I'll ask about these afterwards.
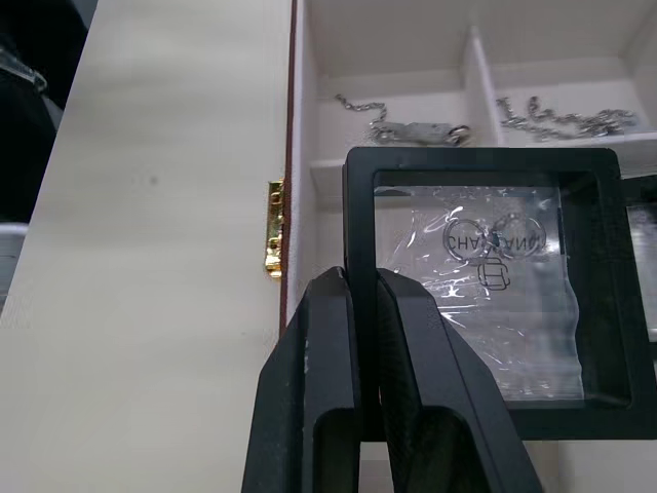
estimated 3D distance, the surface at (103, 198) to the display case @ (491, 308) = 20 cm.
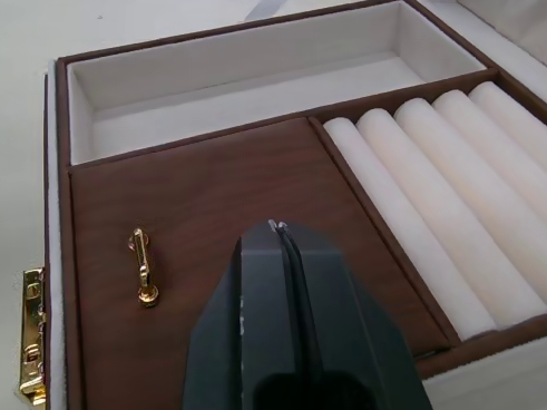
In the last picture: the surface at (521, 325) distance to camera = 10 cm.
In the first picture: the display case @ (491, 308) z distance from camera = 10 cm.
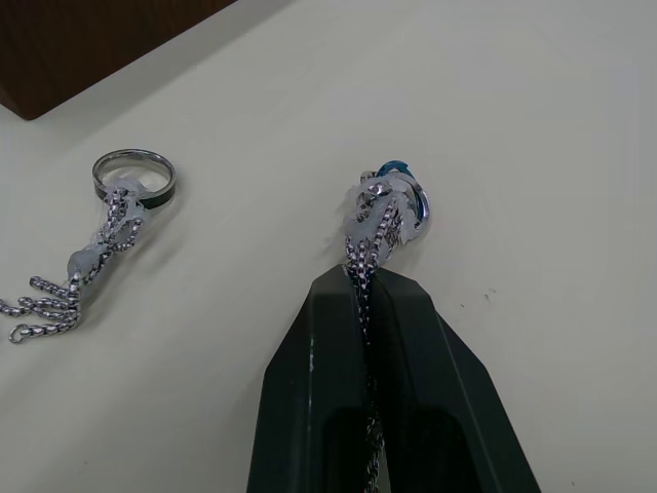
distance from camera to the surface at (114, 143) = 14 cm.
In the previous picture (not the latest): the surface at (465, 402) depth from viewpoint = 9 cm.
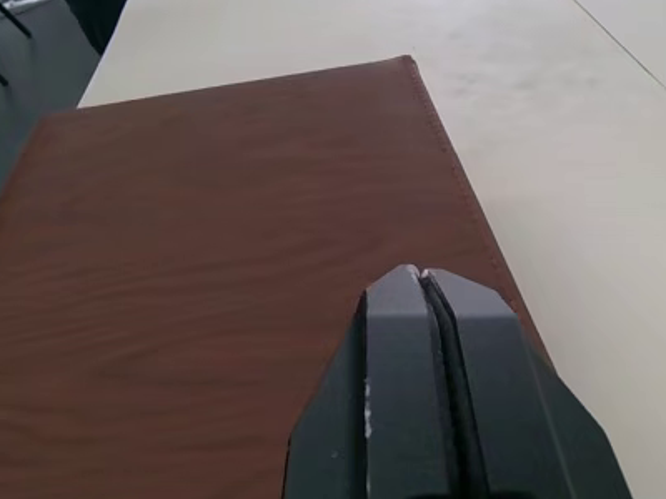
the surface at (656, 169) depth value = 31 cm.
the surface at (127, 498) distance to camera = 14 cm.
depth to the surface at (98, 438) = 16 cm.
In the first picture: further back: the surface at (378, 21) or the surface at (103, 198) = The surface at (103, 198).
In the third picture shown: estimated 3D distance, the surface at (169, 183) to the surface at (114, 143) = 4 cm.
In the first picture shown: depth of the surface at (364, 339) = 9 cm.
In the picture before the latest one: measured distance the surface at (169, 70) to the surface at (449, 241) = 13 cm.
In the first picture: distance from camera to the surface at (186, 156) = 22 cm.
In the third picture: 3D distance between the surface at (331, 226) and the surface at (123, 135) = 8 cm.
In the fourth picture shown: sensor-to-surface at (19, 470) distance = 16 cm.
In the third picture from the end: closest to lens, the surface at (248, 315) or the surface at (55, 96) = The surface at (248, 315).
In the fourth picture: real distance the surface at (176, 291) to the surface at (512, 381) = 14 cm.
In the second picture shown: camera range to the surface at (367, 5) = 19 cm.
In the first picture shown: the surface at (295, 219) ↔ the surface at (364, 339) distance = 6 cm.
